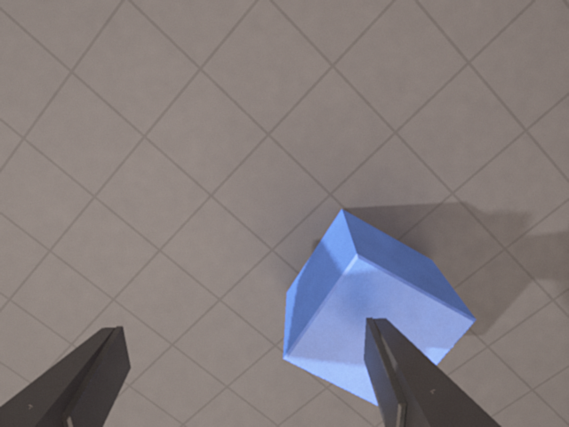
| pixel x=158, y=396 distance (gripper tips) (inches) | 4.2 |
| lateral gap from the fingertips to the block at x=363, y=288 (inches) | 1.4 to the right |
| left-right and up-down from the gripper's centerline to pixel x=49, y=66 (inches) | 2.9 to the left and 3.0 up |
